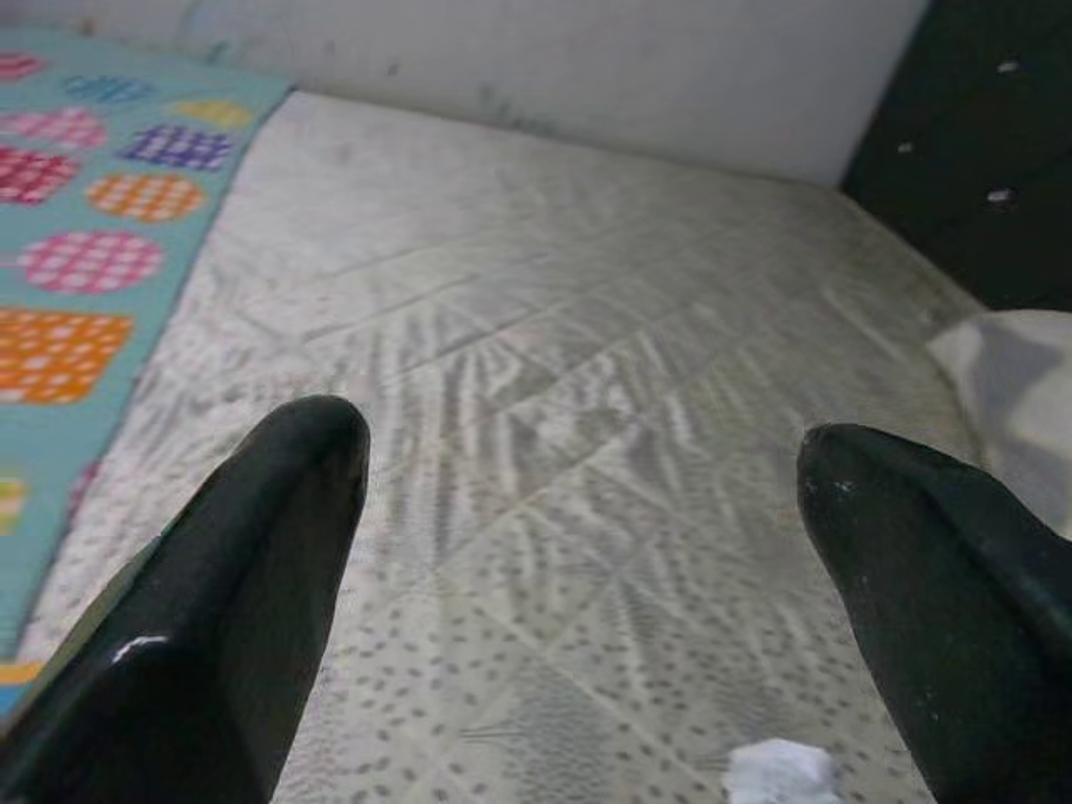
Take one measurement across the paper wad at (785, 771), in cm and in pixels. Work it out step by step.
Real size: about 6.8 cm
Edge pixels: (726, 771), (834, 771)
Size in the image = 834 - 726 = 108 px
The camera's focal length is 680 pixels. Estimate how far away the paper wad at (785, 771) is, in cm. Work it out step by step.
Distance = focal length * real size / size in the image = 680 * 6.8 / 108 = 42.8 cm
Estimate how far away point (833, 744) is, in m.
0.456
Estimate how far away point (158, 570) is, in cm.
6.1
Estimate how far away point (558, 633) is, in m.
0.475
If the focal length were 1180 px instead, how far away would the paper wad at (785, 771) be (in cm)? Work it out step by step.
Distance = focal length * real size / size in the image = 1180 * 6.8 / 108 = 74.3 cm
